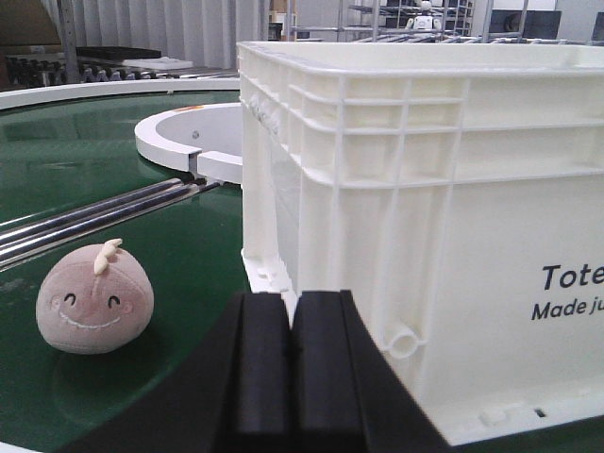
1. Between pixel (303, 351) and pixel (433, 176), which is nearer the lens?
Pixel (303, 351)
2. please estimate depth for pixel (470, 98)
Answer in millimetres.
208mm
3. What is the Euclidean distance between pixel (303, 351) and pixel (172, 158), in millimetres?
721mm
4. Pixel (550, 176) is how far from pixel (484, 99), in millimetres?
56mm
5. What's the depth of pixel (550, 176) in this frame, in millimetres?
230mm
